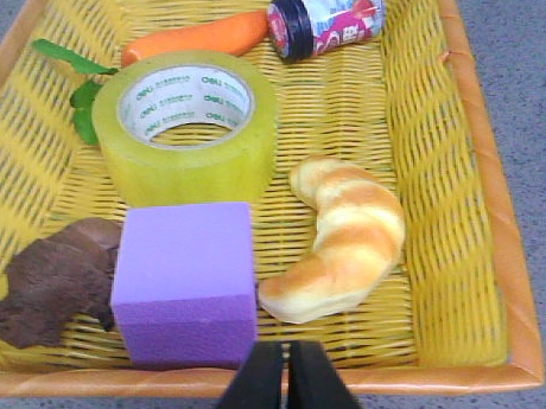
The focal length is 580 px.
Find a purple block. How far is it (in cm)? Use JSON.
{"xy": [184, 304], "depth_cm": 24.5}
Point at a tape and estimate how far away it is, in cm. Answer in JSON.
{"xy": [171, 90], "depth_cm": 38.1}
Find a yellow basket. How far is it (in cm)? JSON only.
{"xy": [392, 102], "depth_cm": 40.9}
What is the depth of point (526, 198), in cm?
37.3
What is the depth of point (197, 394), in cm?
21.4
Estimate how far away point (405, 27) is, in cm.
42.9
